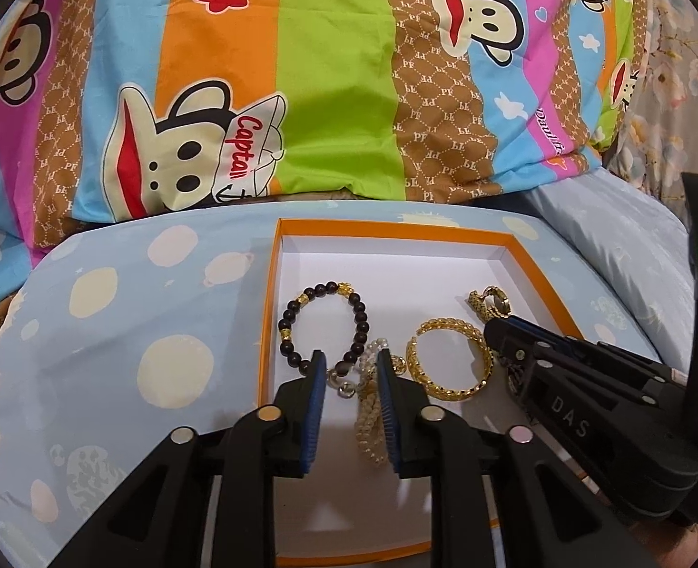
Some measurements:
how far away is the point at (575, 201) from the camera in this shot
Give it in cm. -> 33.4 cm.
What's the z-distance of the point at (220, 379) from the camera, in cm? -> 14.6 cm.
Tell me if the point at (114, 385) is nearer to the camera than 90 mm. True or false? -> False.
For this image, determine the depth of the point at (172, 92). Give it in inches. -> 8.4 in.
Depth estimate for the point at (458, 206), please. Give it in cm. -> 33.1 cm.
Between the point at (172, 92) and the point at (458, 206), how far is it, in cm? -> 35.2 cm.
